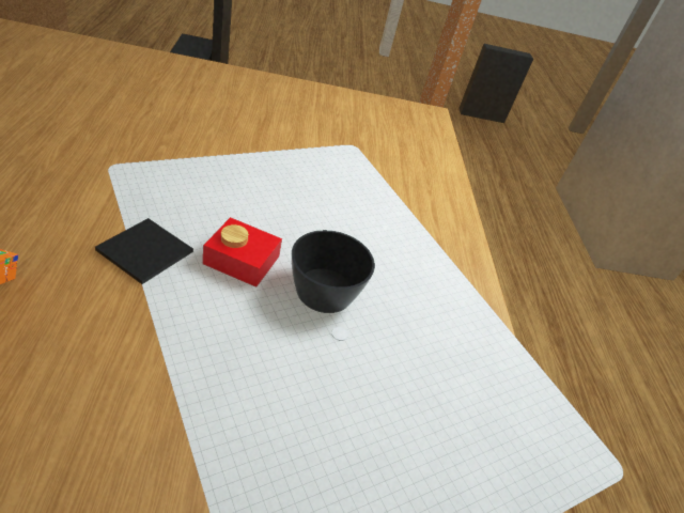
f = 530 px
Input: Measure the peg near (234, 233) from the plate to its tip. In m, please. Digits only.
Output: 0.010
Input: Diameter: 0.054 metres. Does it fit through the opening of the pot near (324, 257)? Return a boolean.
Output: true
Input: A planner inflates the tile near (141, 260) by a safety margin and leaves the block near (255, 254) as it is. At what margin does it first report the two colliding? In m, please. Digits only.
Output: 0.022
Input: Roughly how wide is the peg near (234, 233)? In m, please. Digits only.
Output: 0.035
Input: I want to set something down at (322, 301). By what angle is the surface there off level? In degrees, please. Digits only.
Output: 75
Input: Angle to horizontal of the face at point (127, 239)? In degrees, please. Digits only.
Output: 0
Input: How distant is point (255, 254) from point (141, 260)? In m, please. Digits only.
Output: 0.145
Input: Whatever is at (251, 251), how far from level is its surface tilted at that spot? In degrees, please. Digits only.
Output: 0
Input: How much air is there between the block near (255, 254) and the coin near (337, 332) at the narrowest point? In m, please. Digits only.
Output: 0.116
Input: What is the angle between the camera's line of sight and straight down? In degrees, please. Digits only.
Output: 49
